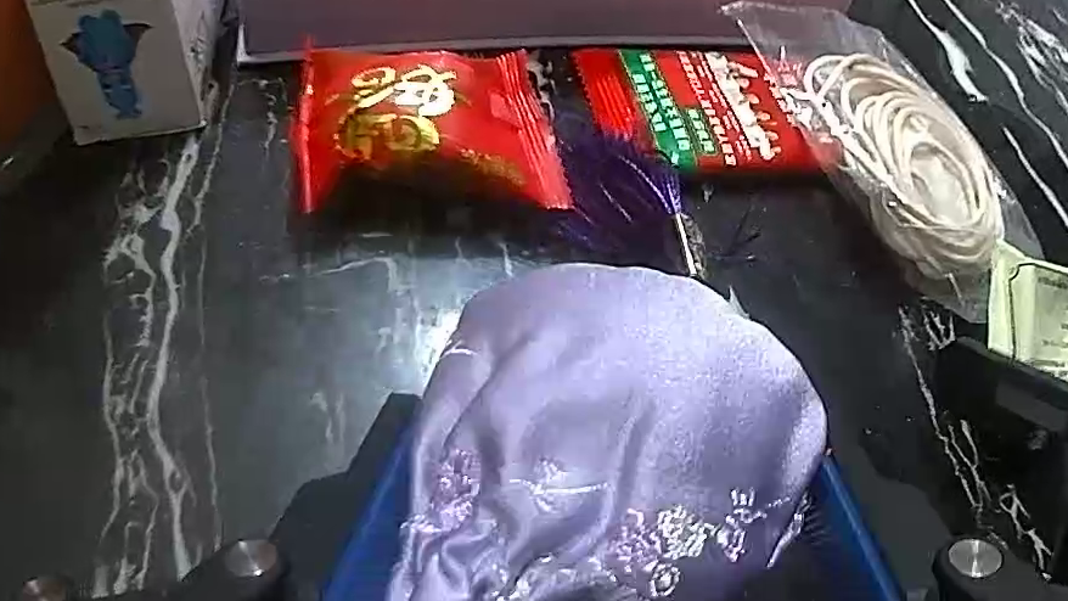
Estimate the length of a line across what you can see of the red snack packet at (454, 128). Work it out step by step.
True size ≈ 6.5 cm
Edge pixels: (292, 130), (550, 128)
Size in the image = √((550 - 292)² + (130 - 128)²) = 258 px
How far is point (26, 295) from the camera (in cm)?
14.2
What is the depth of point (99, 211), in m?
0.16
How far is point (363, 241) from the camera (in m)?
0.18
